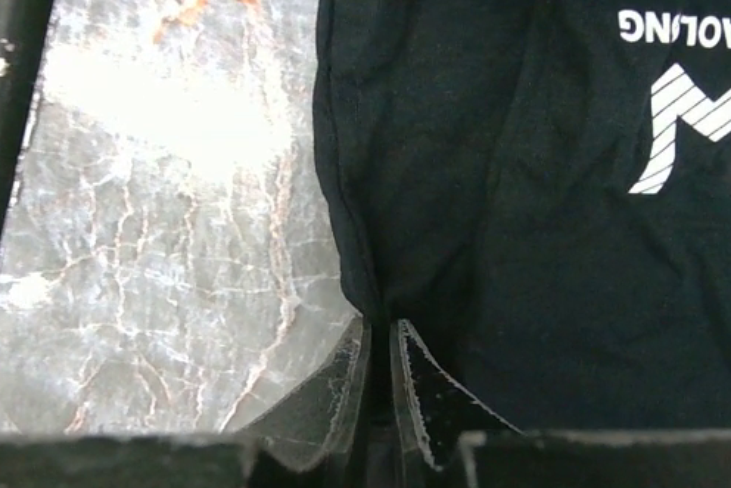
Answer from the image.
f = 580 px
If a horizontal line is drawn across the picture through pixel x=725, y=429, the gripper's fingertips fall above it.
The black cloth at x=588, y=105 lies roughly 7 centimeters from the fingertips.
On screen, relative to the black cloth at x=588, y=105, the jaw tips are lower.
